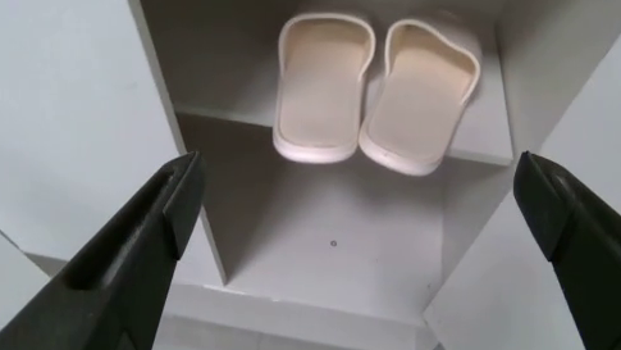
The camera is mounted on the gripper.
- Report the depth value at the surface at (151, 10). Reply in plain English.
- Depth: 42.0 cm.
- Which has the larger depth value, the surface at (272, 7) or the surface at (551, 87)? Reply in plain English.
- The surface at (272, 7) is the more distant one.
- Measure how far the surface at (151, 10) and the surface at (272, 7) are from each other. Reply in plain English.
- Best guess: 11.7 cm.
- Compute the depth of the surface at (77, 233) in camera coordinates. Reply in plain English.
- That's 43.3 cm.
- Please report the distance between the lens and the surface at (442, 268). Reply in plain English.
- Depth: 44.3 cm.
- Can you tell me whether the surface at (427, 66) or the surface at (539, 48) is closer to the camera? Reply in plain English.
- The surface at (539, 48), it seems.
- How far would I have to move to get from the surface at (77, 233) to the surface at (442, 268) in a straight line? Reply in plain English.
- ~37.9 cm
